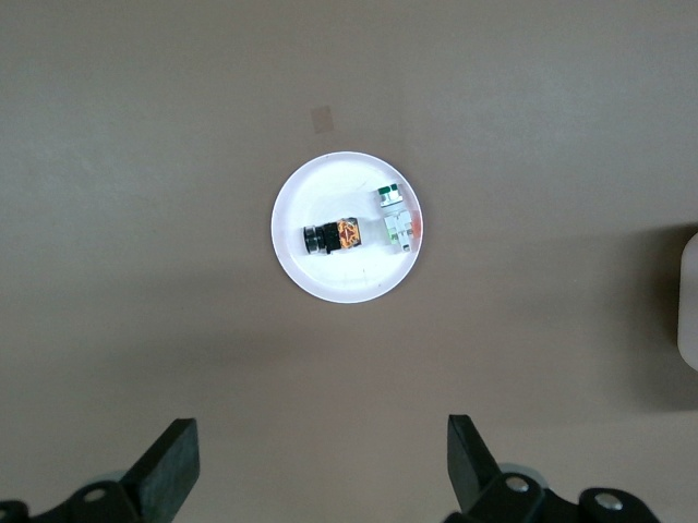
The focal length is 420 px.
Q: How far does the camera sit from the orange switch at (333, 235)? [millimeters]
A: 507 millimeters.
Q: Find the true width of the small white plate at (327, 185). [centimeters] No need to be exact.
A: I'd put it at 19 centimeters.
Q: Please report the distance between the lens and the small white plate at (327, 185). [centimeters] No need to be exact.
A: The small white plate at (327, 185) sits about 52 centimeters away.
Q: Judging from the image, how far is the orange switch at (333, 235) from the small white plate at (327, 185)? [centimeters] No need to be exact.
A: Best guess: 6 centimeters.
